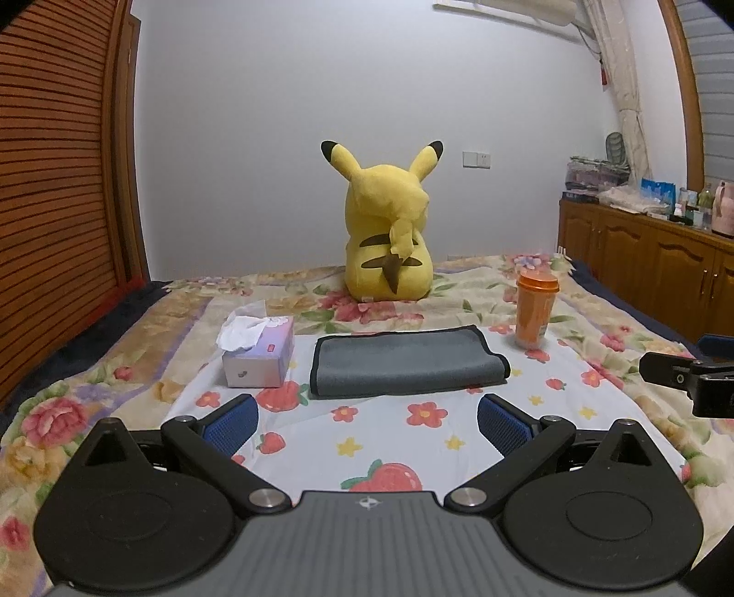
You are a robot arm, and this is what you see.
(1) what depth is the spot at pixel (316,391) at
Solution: Approx. 0.47 m
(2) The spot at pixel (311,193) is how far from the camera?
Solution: Approx. 1.72 m
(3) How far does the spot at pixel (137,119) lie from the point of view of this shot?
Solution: Approx. 1.40 m
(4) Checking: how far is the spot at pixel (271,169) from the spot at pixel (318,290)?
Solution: Approx. 1.04 m
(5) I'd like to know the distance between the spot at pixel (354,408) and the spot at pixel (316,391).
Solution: Approx. 0.06 m
